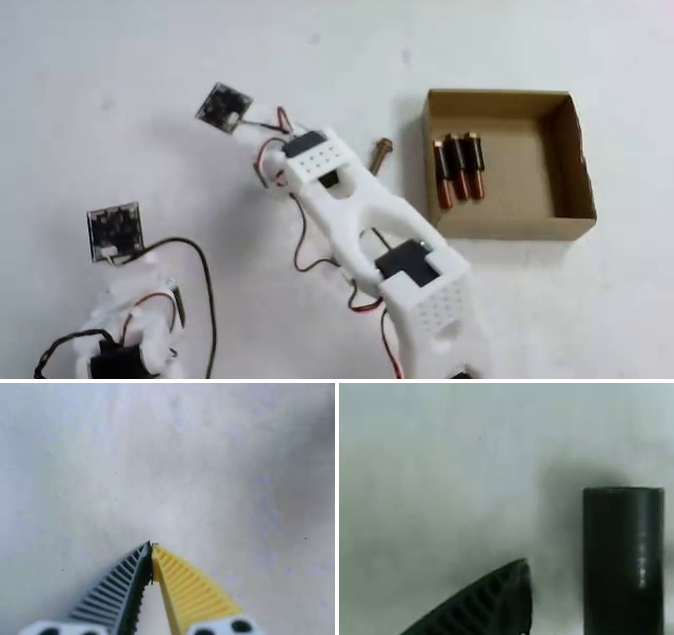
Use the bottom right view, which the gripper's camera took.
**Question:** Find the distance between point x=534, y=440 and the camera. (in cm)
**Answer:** 13.1

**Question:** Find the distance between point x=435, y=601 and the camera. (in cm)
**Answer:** 13.3

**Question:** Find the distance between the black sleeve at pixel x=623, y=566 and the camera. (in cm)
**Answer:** 11.9

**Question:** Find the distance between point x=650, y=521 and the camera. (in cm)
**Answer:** 11.9

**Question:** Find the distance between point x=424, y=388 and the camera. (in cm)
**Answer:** 12.9

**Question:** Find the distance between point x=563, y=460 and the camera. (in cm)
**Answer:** 13.2

